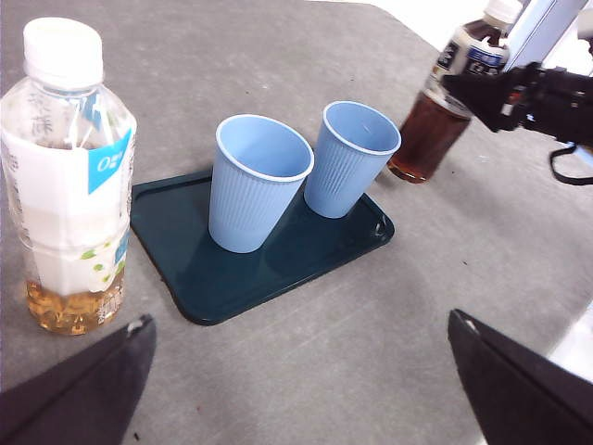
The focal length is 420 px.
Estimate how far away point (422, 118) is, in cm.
46.8
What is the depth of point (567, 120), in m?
0.379
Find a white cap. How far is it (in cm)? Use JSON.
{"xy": [62, 46], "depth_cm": 17.4}
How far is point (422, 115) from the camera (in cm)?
46.7
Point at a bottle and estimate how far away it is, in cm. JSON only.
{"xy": [69, 132], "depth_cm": 19.3}
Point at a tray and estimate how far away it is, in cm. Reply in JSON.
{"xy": [215, 283], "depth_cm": 36.7}
